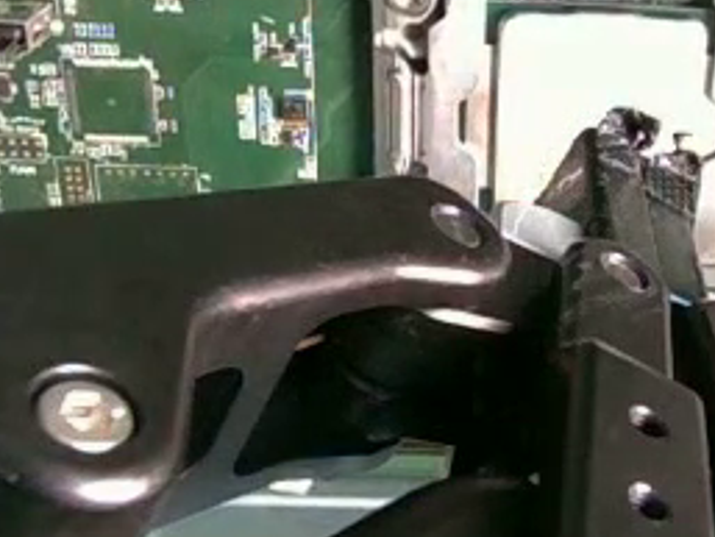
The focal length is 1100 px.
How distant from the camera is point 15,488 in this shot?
70 millimetres

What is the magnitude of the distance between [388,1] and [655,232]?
3.18 inches

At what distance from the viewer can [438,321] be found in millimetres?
109

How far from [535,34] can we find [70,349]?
0.136m

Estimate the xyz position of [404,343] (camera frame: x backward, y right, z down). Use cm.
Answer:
(-10.9, 0.5, 0.7)

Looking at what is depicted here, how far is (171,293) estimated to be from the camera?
0.293ft

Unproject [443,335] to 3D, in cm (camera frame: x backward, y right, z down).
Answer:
(-11.0, 0.9, 0.7)

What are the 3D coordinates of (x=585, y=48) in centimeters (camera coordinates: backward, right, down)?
(-19.7, 4.2, -4.0)

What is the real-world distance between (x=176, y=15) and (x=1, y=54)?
3.5 cm

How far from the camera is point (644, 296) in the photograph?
0.117 m

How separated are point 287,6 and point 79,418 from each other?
14.5 cm

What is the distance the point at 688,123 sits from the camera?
20.2cm

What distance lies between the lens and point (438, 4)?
20.0cm

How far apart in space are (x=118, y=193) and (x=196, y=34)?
0.124ft

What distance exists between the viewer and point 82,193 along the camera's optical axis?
233 millimetres

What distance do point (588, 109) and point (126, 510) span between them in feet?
0.492

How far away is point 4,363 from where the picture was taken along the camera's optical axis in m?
0.077

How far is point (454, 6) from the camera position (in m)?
0.197

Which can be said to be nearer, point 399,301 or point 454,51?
point 399,301
